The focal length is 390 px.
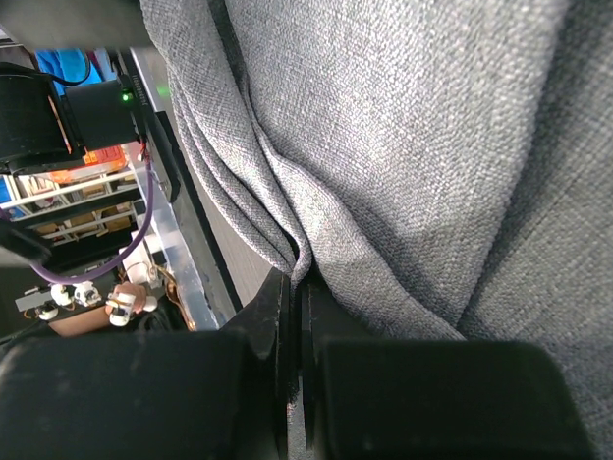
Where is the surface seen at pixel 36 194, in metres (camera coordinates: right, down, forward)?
(-1.844, -0.245, 2.604)

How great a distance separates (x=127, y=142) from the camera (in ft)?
1.281

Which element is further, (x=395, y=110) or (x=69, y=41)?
(x=69, y=41)

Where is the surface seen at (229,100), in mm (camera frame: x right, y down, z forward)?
(-25, -43, 126)

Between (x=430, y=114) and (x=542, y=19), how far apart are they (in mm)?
27

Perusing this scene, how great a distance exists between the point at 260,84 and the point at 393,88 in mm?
58

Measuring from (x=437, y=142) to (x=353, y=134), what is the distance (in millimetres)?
29

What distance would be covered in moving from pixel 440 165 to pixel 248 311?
0.056 m

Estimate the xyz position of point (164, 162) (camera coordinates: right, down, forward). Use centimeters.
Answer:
(-13.8, -6.5, 37.2)

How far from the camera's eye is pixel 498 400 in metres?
0.031

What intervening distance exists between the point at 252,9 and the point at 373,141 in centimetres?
6.2

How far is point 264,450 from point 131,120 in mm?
384

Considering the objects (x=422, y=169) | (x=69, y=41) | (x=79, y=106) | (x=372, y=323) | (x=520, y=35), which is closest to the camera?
(x=520, y=35)

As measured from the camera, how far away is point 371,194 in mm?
103

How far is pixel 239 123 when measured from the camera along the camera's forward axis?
12.6cm

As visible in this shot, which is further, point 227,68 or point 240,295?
point 240,295

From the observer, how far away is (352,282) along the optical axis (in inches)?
4.25

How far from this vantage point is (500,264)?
7.5 centimetres

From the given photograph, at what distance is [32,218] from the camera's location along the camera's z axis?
2787mm

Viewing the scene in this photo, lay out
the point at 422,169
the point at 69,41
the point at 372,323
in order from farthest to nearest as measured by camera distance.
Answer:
the point at 69,41 > the point at 372,323 > the point at 422,169

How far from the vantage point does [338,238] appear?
109 millimetres

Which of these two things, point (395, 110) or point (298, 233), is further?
point (298, 233)

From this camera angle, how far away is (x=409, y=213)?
9.2 cm
